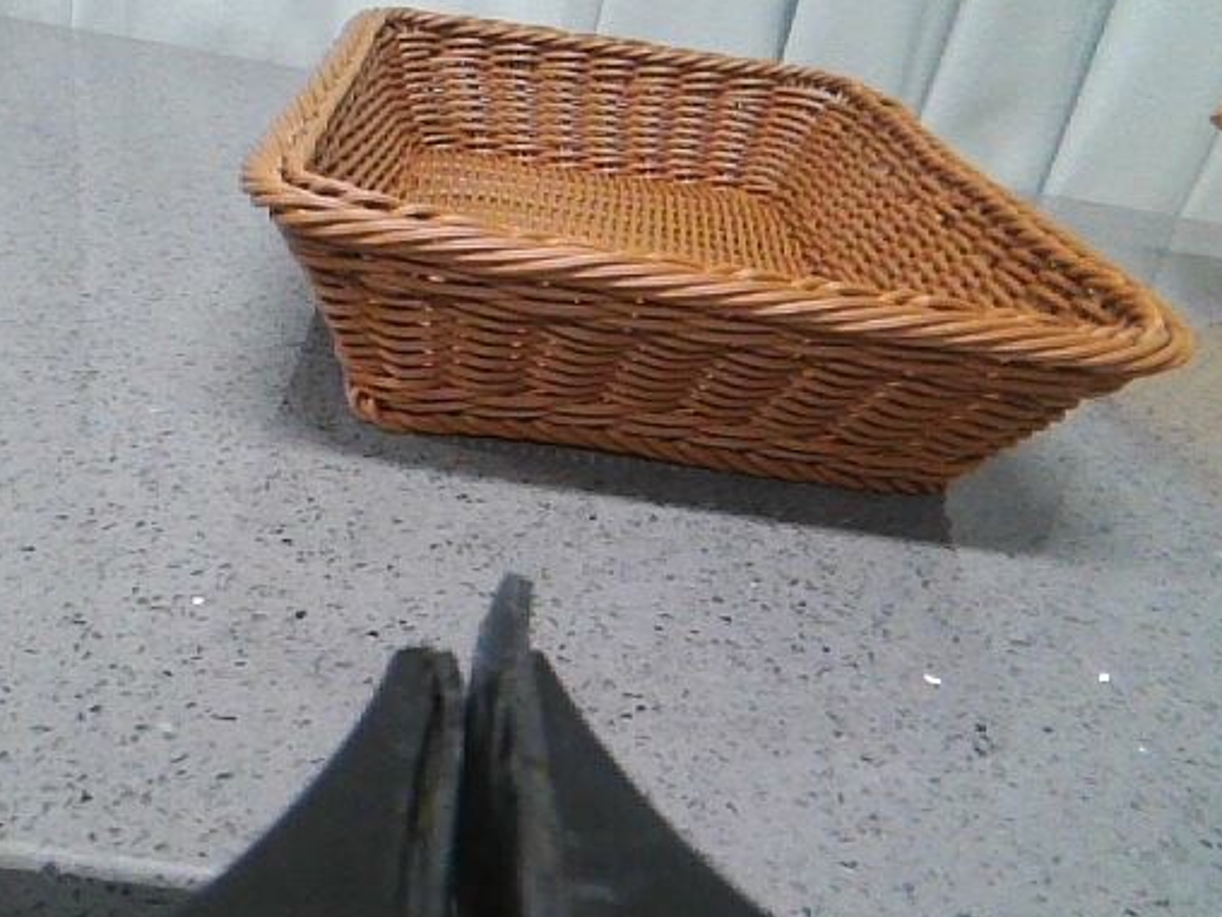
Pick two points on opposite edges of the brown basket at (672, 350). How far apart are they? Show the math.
Actual span ≈ 23.3 cm
Edge pixels: (253, 200), (1179, 316)
Span in pixels = √((1179 − 253)² + (316 − 200)²) = 933 px
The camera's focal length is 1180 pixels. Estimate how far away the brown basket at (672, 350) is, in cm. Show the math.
Depth = focal length × actual span / span in pixels = 1180 × 23.3 / 933 = 29.5 cm
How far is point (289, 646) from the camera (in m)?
0.23
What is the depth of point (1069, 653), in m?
0.28
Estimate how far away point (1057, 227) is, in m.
0.37
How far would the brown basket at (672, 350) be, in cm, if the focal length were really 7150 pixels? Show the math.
Depth = focal length × actual span / span in pixels = 7150 × 23.3 / 933 = 178.6 cm
